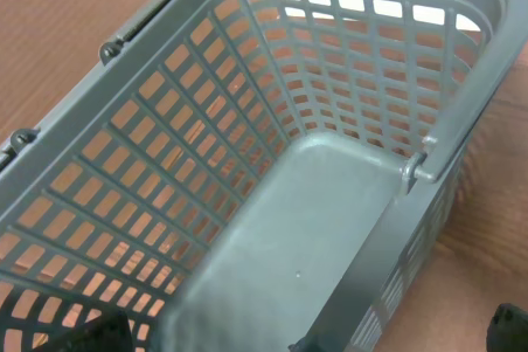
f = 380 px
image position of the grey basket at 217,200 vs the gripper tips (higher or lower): Higher.
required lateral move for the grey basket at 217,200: Left.
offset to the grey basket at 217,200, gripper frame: 11.1 cm to the left, 14.4 cm down and 34.1 cm forward.
